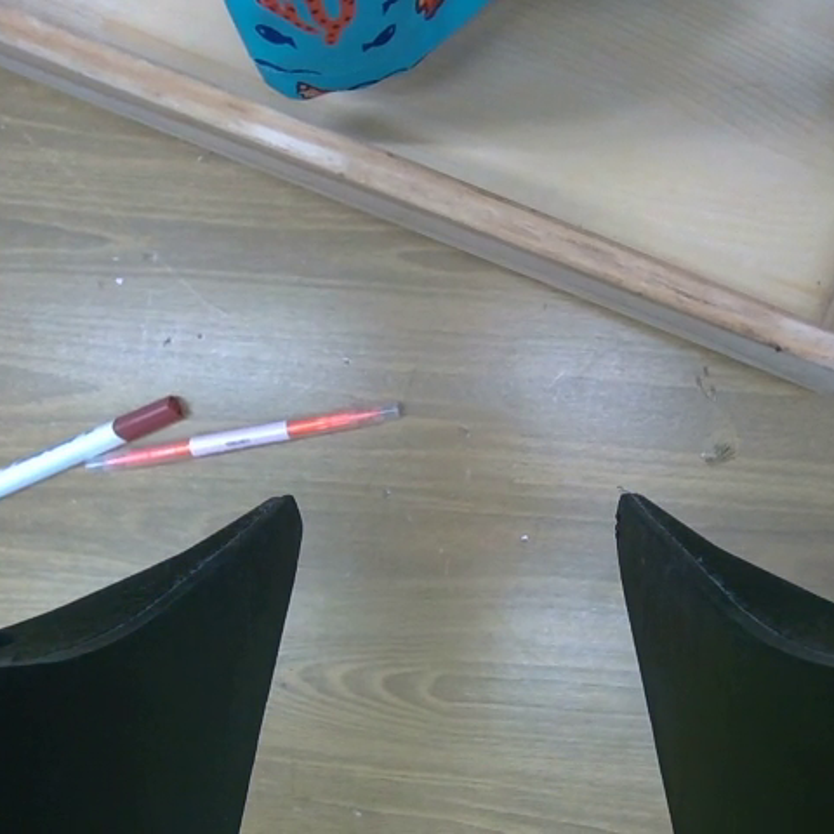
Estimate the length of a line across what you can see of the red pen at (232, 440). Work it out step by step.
Actual size ≈ 15.8 cm
Edges: (87, 467), (400, 409)
Size in pixels = √((400 − 87)² + (467 − 409)²) = 318 px
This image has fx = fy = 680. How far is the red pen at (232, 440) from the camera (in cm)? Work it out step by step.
Distance from the camera = focal length × actual size / size in pixels = 680 × 15.8 / 318 = 33.8 cm
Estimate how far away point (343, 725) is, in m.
0.34
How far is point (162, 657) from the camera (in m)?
0.09
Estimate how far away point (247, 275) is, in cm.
33.6
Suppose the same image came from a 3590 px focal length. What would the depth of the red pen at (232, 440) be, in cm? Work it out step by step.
Distance from the camera = focal length × actual size / size in pixels = 3590 × 15.8 / 318 = 178.4 cm
